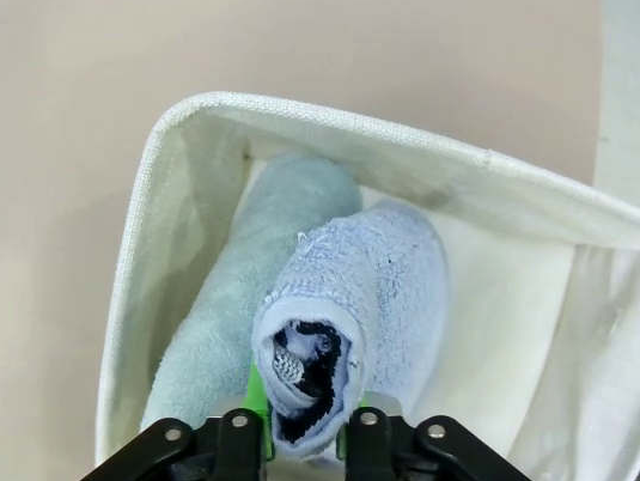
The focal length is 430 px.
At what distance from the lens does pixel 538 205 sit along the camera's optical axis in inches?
7.66

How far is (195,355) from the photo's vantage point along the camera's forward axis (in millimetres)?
177

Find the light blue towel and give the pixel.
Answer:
[379,304]

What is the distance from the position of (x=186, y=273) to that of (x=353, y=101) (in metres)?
0.167

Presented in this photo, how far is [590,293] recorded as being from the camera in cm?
25.1

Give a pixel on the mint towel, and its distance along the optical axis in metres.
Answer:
(237,292), 0.199 metres

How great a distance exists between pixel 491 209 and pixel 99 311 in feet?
0.975

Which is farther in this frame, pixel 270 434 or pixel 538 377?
pixel 538 377

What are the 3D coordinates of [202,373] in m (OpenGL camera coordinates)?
(-0.049, -0.056, -0.171)

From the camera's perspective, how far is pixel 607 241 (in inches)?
8.02

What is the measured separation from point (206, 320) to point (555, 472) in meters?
0.243

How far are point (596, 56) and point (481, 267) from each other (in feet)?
0.687

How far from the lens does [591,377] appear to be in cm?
22.8

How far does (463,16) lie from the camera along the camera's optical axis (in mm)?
294

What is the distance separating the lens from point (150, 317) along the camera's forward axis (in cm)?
19.9

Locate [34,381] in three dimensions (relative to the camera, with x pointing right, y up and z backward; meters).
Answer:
(-0.262, -0.128, -0.323)

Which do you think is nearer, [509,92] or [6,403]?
[509,92]

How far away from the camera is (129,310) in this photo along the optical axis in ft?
0.578

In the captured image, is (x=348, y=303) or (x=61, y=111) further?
(x=61, y=111)
